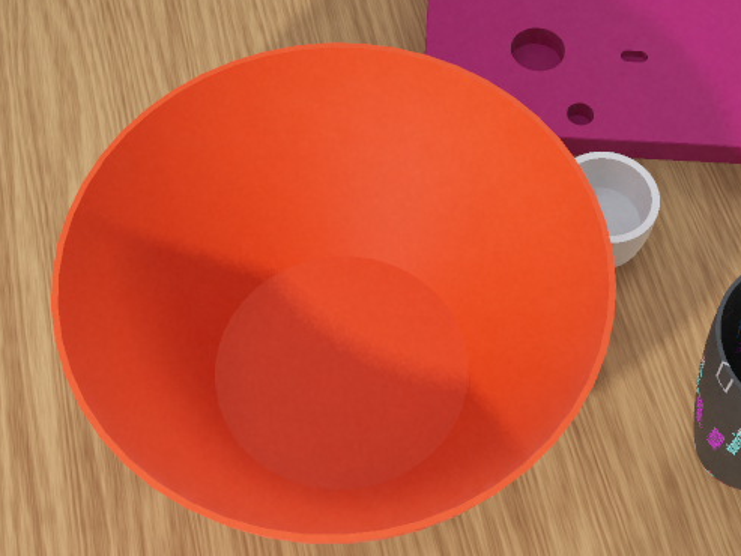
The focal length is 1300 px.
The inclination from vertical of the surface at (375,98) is 21 degrees.
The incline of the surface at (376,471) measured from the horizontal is 0 degrees.
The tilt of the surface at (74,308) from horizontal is 73 degrees.
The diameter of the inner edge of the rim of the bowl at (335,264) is 7 inches.
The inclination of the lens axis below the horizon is 62 degrees.
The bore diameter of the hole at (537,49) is 1 inch.
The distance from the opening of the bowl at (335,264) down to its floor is 3 inches.
